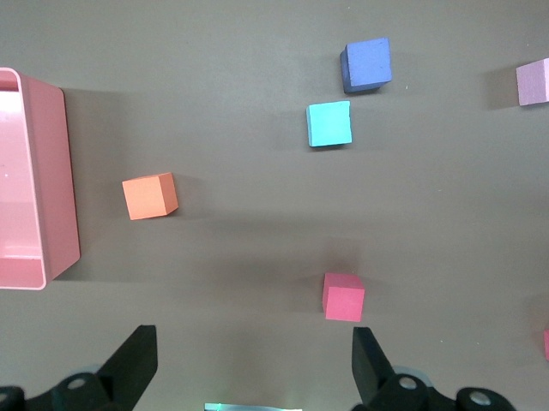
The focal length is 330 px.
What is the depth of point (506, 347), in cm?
60.9
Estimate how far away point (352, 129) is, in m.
0.542
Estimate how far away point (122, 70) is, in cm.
53.3
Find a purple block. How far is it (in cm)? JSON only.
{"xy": [533, 76], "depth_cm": 49.1}
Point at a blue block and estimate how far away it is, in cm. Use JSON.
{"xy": [364, 59], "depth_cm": 46.4}
